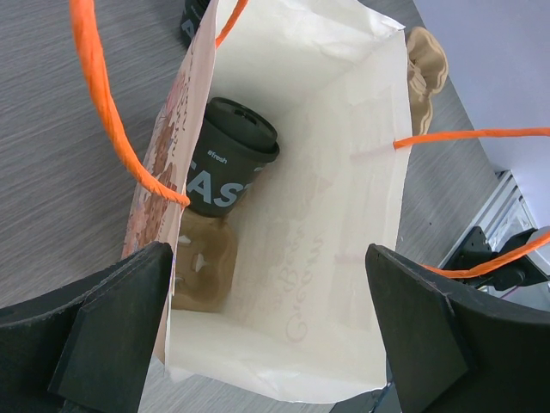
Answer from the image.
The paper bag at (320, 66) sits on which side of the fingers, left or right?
In this image, the paper bag at (320, 66) sits on the gripper's right.
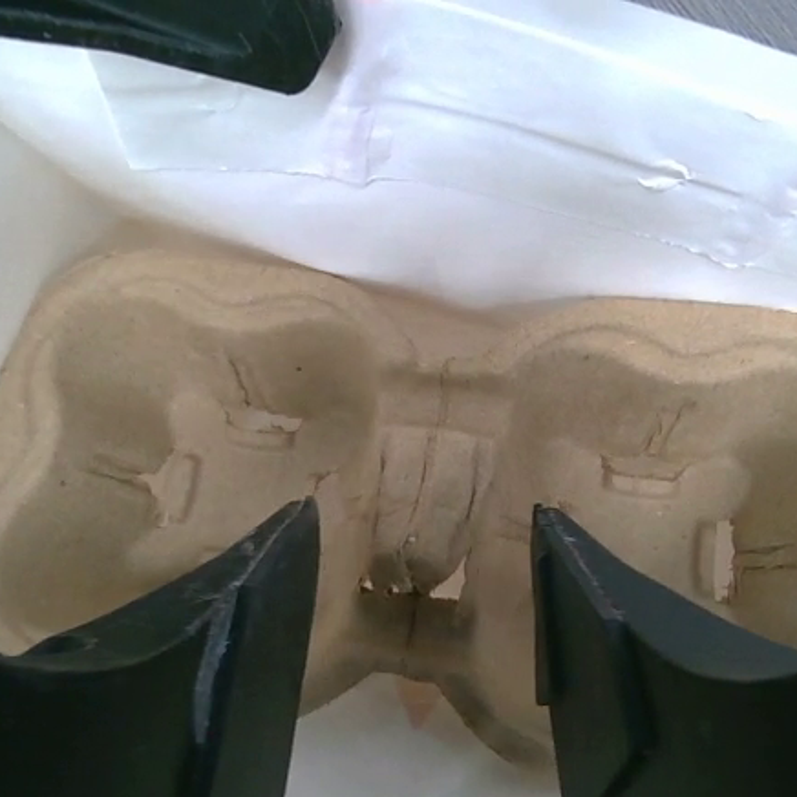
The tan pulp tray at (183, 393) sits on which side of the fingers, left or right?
In this image, the tan pulp tray at (183, 393) sits on the gripper's left.
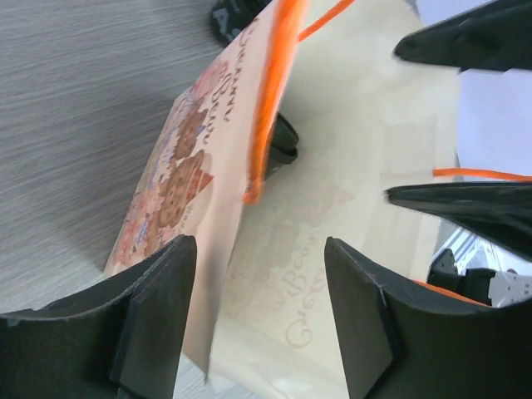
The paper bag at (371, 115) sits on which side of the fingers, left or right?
In this image, the paper bag at (371, 115) sits on the gripper's right.
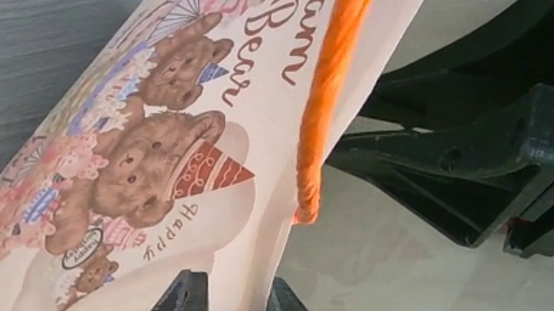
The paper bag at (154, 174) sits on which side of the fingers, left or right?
In this image, the paper bag at (154, 174) sits on the gripper's left.
